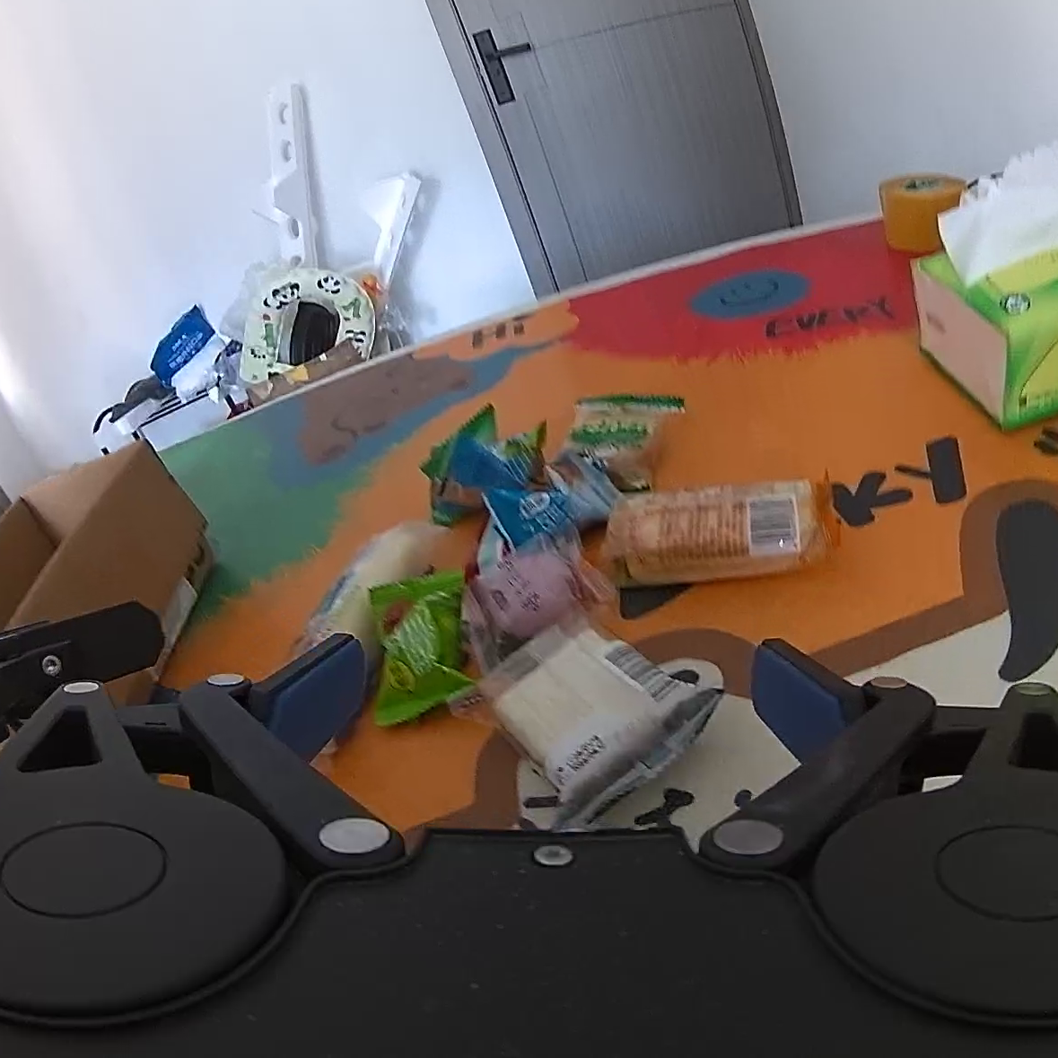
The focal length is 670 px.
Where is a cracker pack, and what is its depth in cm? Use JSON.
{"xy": [723, 529], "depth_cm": 26.0}
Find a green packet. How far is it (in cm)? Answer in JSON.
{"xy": [418, 646], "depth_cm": 25.8}
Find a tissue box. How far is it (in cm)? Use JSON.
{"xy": [1046, 332], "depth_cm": 24.2}
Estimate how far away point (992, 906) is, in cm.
4.0
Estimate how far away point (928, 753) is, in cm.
7.7
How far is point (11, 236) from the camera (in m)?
1.762
